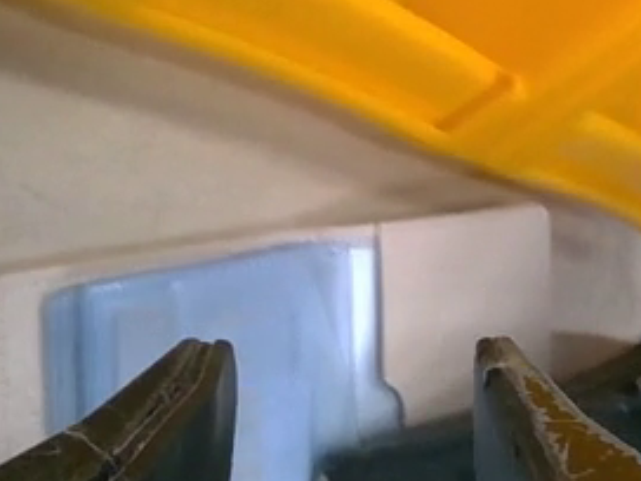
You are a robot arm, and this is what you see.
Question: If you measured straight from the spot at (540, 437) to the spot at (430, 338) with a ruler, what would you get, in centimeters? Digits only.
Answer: 18.0

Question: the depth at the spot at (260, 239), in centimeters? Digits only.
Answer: 24.7

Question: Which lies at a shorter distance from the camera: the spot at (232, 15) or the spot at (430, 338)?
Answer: spot at (232, 15)

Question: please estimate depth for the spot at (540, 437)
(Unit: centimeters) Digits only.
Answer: 10.0

